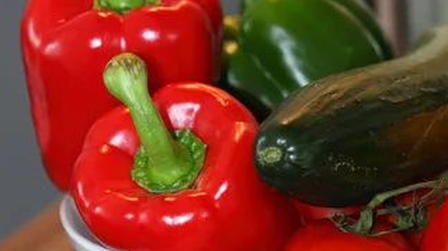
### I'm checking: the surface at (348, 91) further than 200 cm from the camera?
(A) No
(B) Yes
A

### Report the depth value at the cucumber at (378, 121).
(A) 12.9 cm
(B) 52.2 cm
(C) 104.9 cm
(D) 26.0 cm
C

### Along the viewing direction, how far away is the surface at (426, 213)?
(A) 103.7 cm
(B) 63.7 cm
A

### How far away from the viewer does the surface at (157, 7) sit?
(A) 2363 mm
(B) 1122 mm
B

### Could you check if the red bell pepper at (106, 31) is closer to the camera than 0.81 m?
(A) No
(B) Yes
A

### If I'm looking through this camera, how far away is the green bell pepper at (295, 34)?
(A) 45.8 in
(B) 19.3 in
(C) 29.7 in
A

